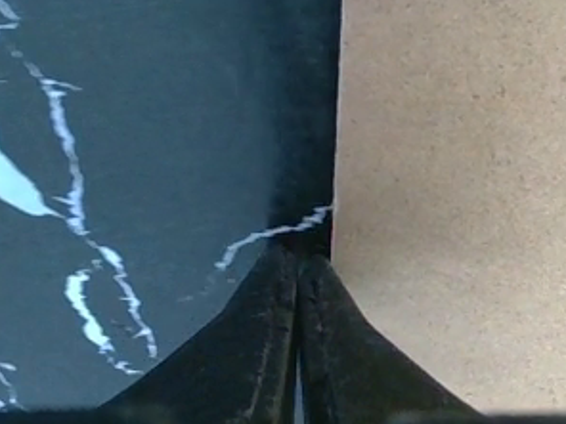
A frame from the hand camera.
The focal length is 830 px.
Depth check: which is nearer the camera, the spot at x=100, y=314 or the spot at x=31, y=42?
the spot at x=31, y=42
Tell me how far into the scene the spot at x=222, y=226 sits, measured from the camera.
~14.4 cm
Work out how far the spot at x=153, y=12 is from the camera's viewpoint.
~11.3 cm
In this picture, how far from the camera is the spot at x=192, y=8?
~11.2 cm
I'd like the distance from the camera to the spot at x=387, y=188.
~13.2 cm
